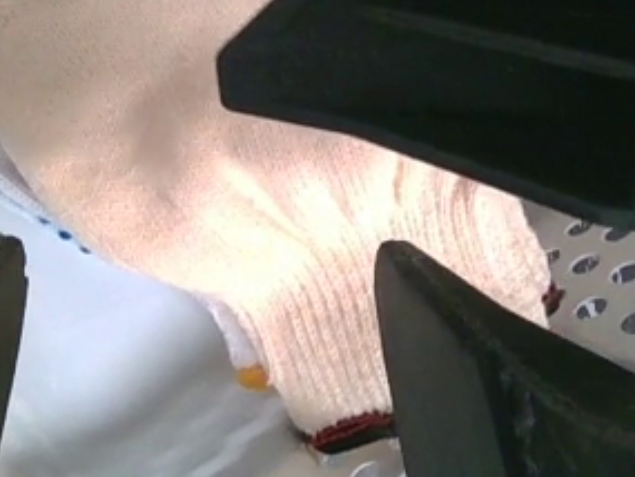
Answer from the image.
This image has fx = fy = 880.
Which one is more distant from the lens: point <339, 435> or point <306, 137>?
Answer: point <339, 435>
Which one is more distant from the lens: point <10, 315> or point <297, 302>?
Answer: point <297, 302>
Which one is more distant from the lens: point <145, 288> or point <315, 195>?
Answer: point <145, 288>
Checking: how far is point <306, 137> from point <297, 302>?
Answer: 45 mm
